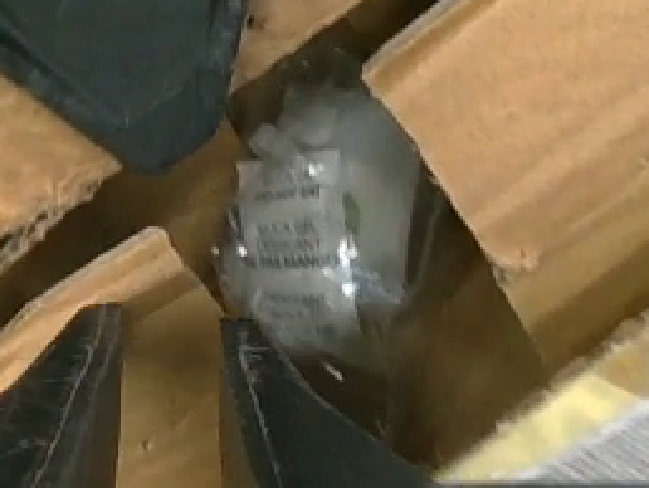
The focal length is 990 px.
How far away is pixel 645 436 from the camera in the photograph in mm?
267

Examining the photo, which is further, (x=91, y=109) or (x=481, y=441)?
(x=481, y=441)

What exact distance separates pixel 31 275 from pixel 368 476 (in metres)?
0.080

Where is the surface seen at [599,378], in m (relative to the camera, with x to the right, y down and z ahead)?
(0.036, 0.018, 0.137)

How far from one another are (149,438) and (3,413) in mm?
55

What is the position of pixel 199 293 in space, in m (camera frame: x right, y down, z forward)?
(-0.019, 0.007, 0.146)

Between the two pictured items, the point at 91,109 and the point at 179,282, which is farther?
the point at 179,282

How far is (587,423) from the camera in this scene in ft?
0.464

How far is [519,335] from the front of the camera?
0.153 meters

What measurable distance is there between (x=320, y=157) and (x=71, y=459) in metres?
0.073

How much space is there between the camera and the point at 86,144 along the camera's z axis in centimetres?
12.4

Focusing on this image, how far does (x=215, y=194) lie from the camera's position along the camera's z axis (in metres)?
0.158

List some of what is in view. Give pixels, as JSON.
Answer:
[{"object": "clear packet", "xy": [308, 230]}]

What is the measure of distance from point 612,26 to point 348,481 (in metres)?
0.074

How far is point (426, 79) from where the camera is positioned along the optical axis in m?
0.127

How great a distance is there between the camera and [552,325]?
0.146 m

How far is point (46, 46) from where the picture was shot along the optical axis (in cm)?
10.1
